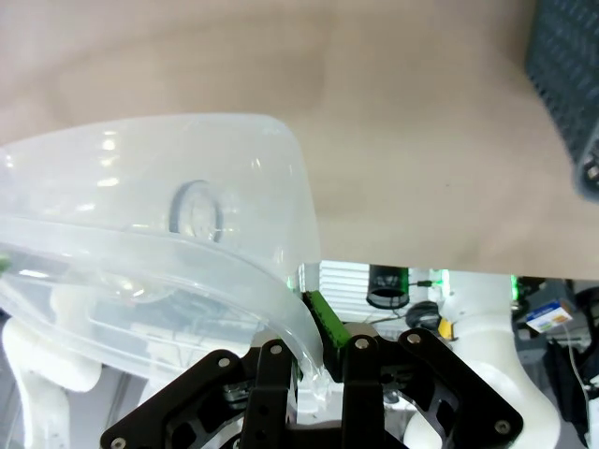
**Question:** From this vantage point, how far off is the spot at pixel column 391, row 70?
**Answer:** 23.7 cm.

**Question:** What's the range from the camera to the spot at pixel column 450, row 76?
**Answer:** 22.9 cm.

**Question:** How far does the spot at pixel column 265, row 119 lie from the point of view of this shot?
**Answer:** 29.3 cm.

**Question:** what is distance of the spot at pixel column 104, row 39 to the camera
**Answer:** 24.1 cm.

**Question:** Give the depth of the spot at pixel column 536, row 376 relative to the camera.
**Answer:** 191.7 cm.

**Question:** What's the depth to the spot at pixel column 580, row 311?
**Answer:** 197.4 cm.

